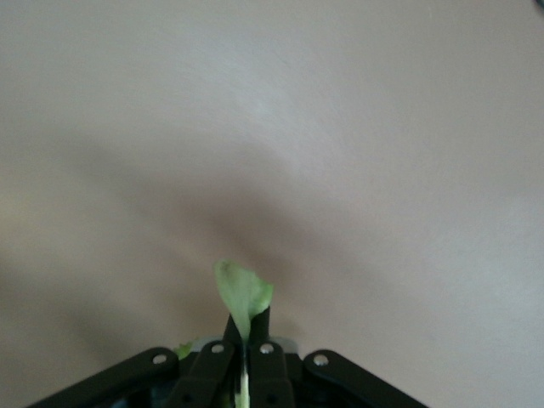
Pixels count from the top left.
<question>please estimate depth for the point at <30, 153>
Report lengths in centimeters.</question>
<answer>21.8 cm.</answer>
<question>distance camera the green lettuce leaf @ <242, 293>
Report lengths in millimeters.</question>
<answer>155 mm.</answer>
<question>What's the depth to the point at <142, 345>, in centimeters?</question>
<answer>24.6 cm.</answer>
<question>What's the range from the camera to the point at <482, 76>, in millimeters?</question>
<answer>229 mm.</answer>
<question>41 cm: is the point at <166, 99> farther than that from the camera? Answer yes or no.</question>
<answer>No.</answer>
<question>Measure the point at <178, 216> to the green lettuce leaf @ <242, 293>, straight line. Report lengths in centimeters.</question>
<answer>9.9 cm.</answer>
